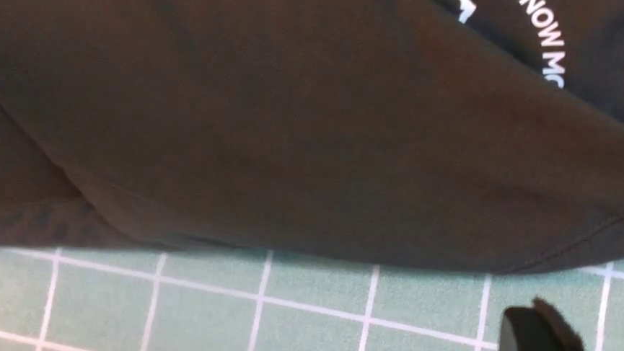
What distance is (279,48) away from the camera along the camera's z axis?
0.303 metres

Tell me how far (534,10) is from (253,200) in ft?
0.492

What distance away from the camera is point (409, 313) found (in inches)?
10.98

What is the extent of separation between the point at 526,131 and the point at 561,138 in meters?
0.015

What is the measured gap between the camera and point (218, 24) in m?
0.309

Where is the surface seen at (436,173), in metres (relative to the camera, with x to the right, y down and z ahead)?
(0.054, -0.001, 0.282)

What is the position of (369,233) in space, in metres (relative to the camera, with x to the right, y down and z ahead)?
(0.025, 0.025, 0.285)

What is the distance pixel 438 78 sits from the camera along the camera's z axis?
286mm

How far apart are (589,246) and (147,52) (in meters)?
0.217

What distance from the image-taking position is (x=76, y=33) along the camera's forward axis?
1.055ft

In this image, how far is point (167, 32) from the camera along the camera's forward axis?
31.3 centimetres

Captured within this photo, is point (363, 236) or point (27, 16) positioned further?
point (27, 16)

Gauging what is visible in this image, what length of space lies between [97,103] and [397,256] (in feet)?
0.516

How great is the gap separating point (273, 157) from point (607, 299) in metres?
0.156

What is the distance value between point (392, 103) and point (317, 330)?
0.106m

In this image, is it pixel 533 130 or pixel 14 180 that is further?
pixel 14 180

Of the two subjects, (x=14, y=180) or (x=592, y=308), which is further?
(x=14, y=180)

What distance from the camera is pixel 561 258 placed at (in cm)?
26.9

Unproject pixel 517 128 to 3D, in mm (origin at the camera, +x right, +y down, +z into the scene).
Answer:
(88, -20, 277)

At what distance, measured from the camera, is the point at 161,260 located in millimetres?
301

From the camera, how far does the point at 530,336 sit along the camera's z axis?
0.096 meters
